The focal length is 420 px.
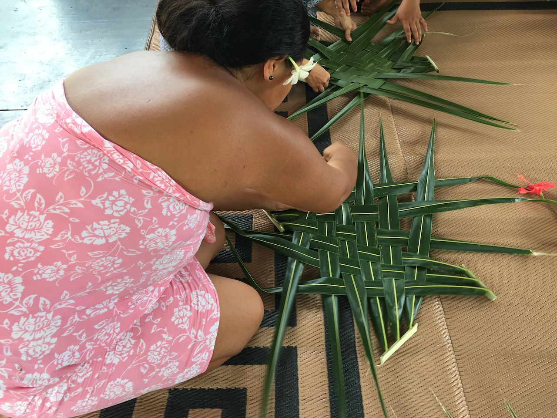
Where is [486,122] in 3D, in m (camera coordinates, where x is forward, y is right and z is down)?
(1.33, 0.66, -0.27)

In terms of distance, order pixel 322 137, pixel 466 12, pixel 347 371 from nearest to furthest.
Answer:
pixel 347 371 → pixel 322 137 → pixel 466 12

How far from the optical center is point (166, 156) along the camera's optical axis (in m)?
0.69

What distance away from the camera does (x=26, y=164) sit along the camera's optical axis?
68 centimetres

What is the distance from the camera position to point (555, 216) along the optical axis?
1190 mm

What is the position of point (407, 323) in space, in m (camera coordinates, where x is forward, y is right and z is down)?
(1.01, 0.31, 0.27)

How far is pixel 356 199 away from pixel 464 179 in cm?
32

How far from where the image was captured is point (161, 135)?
672 mm

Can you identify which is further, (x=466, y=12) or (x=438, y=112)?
(x=466, y=12)

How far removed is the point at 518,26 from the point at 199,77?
1.52m

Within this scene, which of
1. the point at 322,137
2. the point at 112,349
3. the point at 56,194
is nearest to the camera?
the point at 56,194

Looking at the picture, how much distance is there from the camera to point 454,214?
120 cm

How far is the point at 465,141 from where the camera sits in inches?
53.2

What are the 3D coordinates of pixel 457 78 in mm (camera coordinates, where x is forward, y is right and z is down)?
(1395, 590, -430)

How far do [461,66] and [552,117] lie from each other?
0.36 m

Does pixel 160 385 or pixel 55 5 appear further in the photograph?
pixel 55 5

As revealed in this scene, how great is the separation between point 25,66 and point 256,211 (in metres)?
1.45

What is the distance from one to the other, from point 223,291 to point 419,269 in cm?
49

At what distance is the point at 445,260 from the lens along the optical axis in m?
1.12

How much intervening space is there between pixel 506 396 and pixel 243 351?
60cm

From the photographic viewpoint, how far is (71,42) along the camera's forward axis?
2.04 m

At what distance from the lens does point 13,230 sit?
2.20 feet
